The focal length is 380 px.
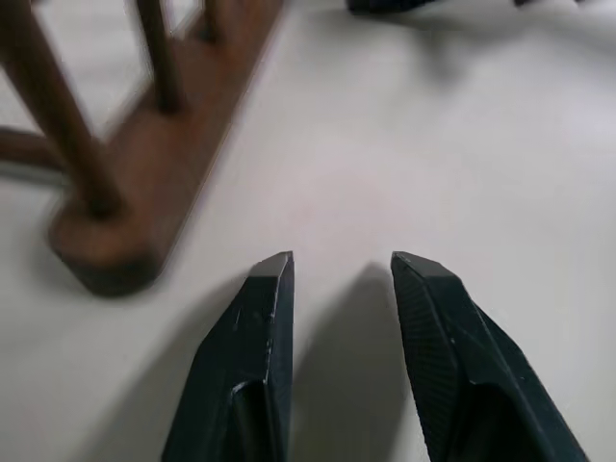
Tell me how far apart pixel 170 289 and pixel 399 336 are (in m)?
0.063

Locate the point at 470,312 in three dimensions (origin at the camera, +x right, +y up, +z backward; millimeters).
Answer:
(30, -15, -70)

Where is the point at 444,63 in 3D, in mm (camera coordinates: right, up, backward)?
(70, 87, -192)

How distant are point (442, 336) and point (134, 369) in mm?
72

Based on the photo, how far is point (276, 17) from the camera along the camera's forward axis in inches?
7.57

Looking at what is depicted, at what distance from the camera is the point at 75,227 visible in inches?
3.44

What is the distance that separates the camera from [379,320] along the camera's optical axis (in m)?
0.104

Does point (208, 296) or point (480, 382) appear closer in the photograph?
point (480, 382)

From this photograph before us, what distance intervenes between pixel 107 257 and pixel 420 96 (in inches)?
5.79

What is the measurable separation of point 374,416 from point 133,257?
2.64 inches

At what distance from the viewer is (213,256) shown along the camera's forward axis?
11.1 centimetres

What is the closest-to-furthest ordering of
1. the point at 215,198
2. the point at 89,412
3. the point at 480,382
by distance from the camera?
the point at 480,382 → the point at 89,412 → the point at 215,198

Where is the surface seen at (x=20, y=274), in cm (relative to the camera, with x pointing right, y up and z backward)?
(-7.7, -1.1, -10.0)

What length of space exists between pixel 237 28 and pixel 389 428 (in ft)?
0.511

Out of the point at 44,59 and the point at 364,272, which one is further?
the point at 364,272

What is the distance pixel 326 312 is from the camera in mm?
104

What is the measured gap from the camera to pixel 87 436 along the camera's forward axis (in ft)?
0.269

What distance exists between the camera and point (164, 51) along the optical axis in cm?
10.0

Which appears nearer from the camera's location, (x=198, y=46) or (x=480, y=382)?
(x=480, y=382)

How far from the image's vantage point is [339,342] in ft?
0.325

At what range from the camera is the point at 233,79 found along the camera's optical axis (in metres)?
0.145

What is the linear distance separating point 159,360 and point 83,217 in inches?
1.54

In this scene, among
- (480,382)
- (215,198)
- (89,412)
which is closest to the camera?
(480,382)
